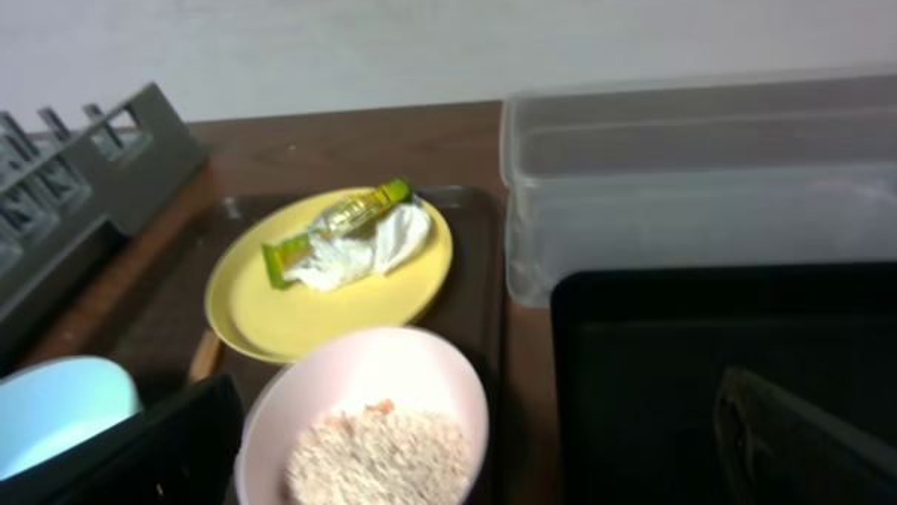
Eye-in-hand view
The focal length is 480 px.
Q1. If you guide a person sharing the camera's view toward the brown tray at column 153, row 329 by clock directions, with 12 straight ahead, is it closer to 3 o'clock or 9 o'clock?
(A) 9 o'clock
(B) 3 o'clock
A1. (A) 9 o'clock

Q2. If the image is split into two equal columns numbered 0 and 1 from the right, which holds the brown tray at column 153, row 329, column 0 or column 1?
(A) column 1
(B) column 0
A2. (A) column 1

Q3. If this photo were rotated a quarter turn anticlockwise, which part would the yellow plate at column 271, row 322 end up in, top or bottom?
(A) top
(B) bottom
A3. (B) bottom

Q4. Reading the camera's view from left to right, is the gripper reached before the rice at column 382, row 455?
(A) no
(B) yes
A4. (A) no

